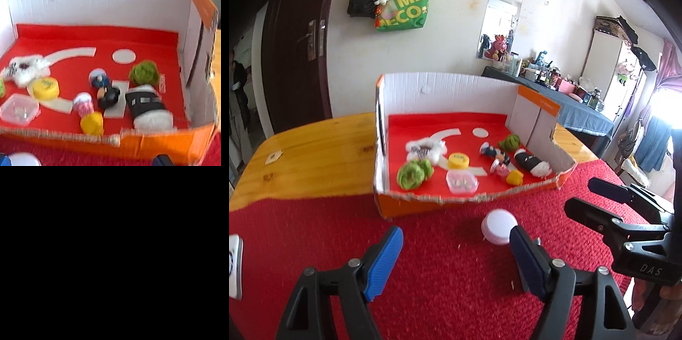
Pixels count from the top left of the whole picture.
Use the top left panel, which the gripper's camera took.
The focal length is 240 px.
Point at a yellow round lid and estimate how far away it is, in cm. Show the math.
Location: (45, 88)
Edges: (29, 92), (58, 86)
Size in pixels = sqrt((58 - 29)^2 + (92 - 86)^2) = 30 px
True size ≈ 3.4 cm
Distance = focal length * true size / size in pixels = 240 * 3.4 / 30 = 27.2 cm
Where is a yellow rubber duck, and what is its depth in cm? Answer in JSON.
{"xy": [92, 122], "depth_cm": 20.8}
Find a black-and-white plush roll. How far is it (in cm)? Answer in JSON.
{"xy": [147, 108], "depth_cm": 20.8}
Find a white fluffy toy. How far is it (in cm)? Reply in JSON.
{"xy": [25, 69], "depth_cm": 29.2}
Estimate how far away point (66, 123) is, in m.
0.235
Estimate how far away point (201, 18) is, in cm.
21.2
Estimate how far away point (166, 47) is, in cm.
33.0
